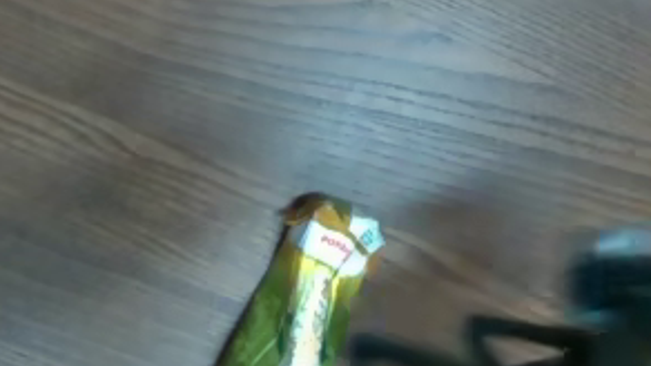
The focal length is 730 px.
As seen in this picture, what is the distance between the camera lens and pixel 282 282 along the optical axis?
0.399m

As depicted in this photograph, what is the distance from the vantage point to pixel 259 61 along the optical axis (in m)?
0.414

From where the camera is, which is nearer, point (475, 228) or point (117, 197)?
point (117, 197)

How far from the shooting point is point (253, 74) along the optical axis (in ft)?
1.357

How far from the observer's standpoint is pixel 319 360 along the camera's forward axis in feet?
1.285

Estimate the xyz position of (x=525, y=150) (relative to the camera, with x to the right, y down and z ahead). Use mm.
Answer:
(123, -20, 442)

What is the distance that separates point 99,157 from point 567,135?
27.9cm

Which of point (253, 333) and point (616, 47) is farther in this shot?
point (616, 47)

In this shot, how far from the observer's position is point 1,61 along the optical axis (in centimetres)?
39.4

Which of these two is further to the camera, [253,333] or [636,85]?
[636,85]

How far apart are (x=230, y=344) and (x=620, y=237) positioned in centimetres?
25.1

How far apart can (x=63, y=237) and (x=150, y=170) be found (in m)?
0.059

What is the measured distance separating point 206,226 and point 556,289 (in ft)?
0.720

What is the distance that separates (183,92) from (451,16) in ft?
0.537

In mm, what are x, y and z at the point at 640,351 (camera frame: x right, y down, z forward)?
(125, 67, 287)

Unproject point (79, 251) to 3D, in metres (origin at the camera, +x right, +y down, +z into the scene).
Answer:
(-0.136, 0.037, 0.410)

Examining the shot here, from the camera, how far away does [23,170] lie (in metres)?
0.402

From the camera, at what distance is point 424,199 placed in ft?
1.431

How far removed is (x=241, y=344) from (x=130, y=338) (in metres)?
0.066

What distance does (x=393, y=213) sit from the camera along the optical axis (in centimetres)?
43.4

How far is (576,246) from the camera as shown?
17.87 inches
